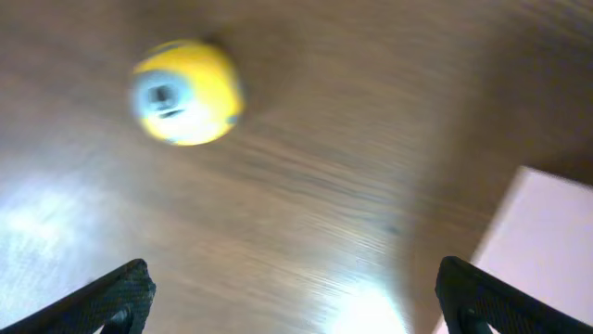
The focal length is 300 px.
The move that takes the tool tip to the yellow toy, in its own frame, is 5.5 centimetres to the left, 3.5 centimetres up and 8.2 centimetres forward.
